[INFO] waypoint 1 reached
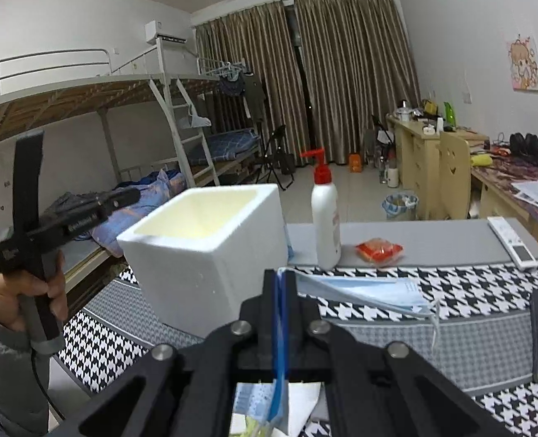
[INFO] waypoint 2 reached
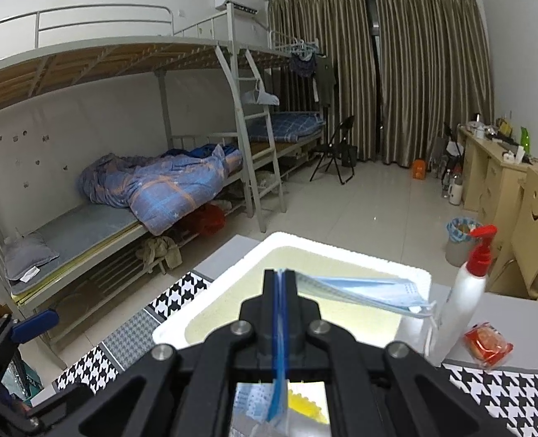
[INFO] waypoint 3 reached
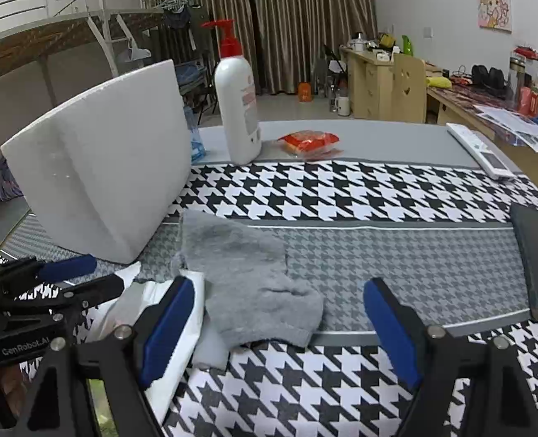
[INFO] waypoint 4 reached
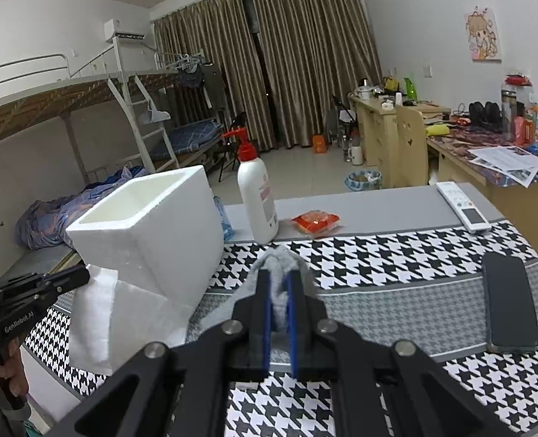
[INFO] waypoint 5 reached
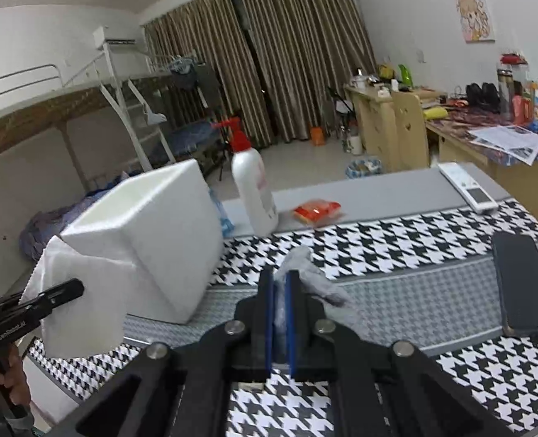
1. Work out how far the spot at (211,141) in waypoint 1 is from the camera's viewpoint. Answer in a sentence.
From the lens, the spot at (211,141) in waypoint 1 is about 3.62 m away.
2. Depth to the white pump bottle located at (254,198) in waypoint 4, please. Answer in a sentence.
From the lens, the white pump bottle located at (254,198) in waypoint 4 is about 0.41 m away.
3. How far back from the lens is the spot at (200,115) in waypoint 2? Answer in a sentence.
The spot at (200,115) in waypoint 2 is at a depth of 2.75 m.
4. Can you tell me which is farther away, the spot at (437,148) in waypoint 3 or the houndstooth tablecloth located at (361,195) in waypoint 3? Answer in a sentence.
Of the spot at (437,148) in waypoint 3 and the houndstooth tablecloth located at (361,195) in waypoint 3, the more remote from the camera is the spot at (437,148) in waypoint 3.
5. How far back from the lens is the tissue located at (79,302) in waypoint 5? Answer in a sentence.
The tissue located at (79,302) in waypoint 5 appears at a camera distance of 0.20 m.
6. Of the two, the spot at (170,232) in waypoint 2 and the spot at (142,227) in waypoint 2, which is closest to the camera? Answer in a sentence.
Of the spot at (142,227) in waypoint 2 and the spot at (170,232) in waypoint 2, the one nearer the lens is the spot at (142,227) in waypoint 2.
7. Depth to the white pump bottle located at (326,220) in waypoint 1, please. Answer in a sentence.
The white pump bottle located at (326,220) in waypoint 1 sits 0.38 m from the camera.
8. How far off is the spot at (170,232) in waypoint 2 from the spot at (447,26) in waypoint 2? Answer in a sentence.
The spot at (447,26) in waypoint 2 and the spot at (170,232) in waypoint 2 sit about 4.04 m from each other.
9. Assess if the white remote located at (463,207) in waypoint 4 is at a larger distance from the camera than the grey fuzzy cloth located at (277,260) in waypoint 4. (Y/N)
Y
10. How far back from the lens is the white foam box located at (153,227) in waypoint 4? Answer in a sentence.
Relative to the camera, the white foam box located at (153,227) in waypoint 4 sits at a depth of 0.27 m.
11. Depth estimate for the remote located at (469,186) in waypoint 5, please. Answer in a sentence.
The remote located at (469,186) in waypoint 5 appears at a camera distance of 0.35 m.
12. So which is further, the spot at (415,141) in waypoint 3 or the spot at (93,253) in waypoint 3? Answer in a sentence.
Between the spot at (415,141) in waypoint 3 and the spot at (93,253) in waypoint 3, the one lying at greater depth is the spot at (415,141) in waypoint 3.
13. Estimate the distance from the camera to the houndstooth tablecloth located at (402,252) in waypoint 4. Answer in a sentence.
The houndstooth tablecloth located at (402,252) in waypoint 4 lies at roughly 0.34 m from the camera.
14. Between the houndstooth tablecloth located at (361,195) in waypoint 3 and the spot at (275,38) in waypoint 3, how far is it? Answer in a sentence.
The estimated distance from the houndstooth tablecloth located at (361,195) in waypoint 3 to the spot at (275,38) in waypoint 3 is 3.65 m.
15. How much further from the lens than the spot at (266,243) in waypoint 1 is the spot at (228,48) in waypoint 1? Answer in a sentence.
Taking the spot at (266,243) in waypoint 1 as the reference, the spot at (228,48) in waypoint 1 is farther away by 3.09 m.
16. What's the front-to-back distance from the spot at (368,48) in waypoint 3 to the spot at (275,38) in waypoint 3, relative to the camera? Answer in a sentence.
With the spot at (368,48) in waypoint 3 set to zero depth, the spot at (275,38) in waypoint 3 sits at 0.84 m.
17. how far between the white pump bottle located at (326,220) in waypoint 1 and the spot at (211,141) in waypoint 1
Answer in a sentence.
The vector from the white pump bottle located at (326,220) in waypoint 1 to the spot at (211,141) in waypoint 1 has a length of 3.57 m.
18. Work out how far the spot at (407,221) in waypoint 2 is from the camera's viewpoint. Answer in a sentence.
From the lens, the spot at (407,221) in waypoint 2 is about 1.97 m away.
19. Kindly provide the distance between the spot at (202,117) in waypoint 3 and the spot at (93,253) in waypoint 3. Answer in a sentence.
Going straight from the spot at (202,117) in waypoint 3 to the spot at (93,253) in waypoint 3 covers 3.13 m.
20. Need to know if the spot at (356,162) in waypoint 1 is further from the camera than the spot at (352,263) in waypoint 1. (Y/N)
Y
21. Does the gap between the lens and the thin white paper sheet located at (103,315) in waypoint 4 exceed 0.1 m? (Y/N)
Y
